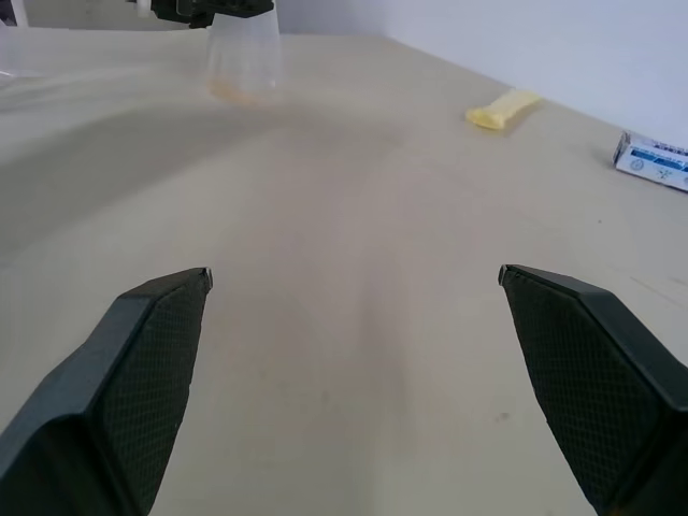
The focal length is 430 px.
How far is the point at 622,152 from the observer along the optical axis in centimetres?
49.2

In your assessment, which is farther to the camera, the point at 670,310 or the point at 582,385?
the point at 670,310

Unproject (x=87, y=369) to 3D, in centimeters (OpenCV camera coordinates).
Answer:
(-3.6, 1.6, 6.1)

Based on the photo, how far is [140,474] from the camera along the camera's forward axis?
2.55 inches

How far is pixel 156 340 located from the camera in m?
0.071

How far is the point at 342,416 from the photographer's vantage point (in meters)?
0.174

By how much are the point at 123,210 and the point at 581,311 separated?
267mm

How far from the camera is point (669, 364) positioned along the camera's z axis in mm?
61

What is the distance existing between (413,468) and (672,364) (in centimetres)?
11.9

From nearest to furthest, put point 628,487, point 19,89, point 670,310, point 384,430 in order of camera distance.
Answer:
point 628,487, point 384,430, point 670,310, point 19,89

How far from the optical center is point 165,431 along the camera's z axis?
73 mm

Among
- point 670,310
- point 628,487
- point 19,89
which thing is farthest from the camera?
point 19,89

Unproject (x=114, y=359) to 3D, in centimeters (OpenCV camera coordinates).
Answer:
(-3.2, 1.5, 6.2)

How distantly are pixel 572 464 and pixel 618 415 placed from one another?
0.054 ft

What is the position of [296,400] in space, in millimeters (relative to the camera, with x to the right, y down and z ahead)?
(-17, 59, 175)

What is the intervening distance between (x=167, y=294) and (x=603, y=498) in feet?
0.266

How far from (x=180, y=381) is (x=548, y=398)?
71mm

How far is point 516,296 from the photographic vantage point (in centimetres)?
9.7

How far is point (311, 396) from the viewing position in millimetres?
179

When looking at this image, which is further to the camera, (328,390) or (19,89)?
(19,89)

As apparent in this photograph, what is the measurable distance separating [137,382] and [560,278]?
8.1cm

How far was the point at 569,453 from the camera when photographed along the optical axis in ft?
0.246
